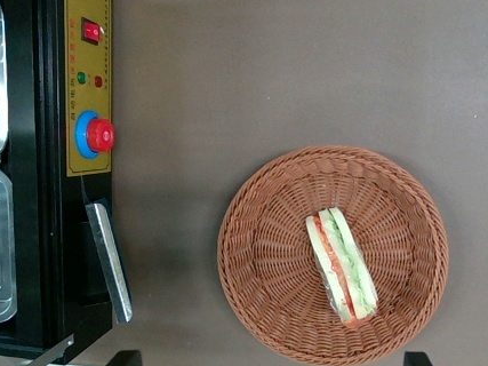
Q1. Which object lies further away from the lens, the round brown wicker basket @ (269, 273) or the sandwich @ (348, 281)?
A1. It's the round brown wicker basket.

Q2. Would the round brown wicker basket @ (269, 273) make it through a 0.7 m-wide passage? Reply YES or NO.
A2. YES.

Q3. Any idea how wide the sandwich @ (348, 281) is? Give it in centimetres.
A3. About 5.4 cm.

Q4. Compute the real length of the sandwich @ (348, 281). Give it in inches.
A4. around 5.8 in

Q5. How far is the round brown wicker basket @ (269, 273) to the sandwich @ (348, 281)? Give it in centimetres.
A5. Just about 13.2 cm.

